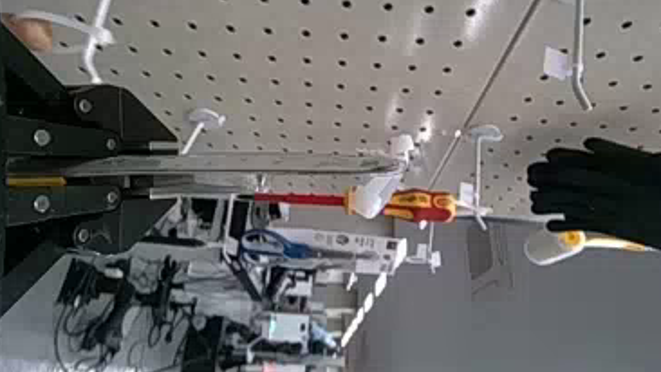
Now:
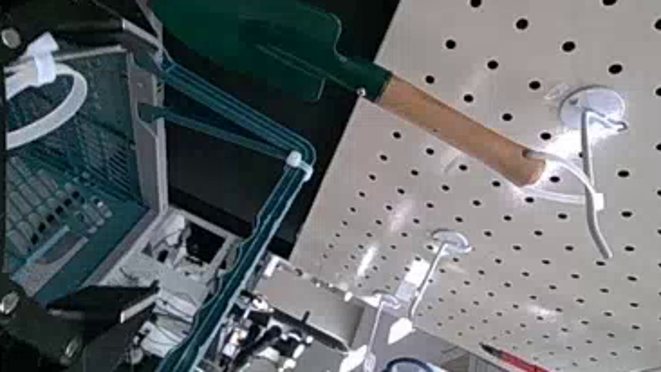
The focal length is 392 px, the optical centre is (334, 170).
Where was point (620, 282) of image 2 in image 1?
[338, 94]
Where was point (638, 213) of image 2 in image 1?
[274, 26]
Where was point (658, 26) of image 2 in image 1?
out of view
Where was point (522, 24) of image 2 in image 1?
out of view
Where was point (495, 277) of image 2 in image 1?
[269, 133]
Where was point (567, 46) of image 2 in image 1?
out of view
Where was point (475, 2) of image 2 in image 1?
out of view
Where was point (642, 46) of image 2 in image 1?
out of view
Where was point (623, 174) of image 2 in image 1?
out of view
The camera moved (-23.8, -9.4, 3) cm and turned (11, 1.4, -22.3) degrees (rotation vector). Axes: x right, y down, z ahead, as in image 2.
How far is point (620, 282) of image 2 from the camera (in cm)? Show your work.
In image 1: (338, 94)
Lens distortion: small
Without the rotation = (338, 94) rotated by (-11, -1.4, 22.3) degrees = (342, 174)
Disparity in x = 342 - 620 = -278 px
Pixels from centre = 342 - 334 = 8 px
Depth = (focal length × move right - pixels from centre × move ahead) / disparity = (392 × (-23.8) - 8 × 3) / (-278) = (-9329.6 - 24) / (-278) = -9353.6 / (-278) = 33.6 cm
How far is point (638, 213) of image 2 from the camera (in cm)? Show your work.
In image 1: (274, 26)
Lens distortion: small
Without the rotation = (274, 26) rotated by (-11, -1.4, 22.3) degrees = (310, 92)
Disparity in x = 310 - 638 = -328 px
Pixels from centre = 310 - 334 = -24 px
Depth = (focal length × move right - pixels from centre × move ahead) / disparity = (392 × (-23.8) - (-24) × 3) / (-328) = (-9329.6 - (-72)) / (-328) = -9257.6 / (-328) = 28.2 cm
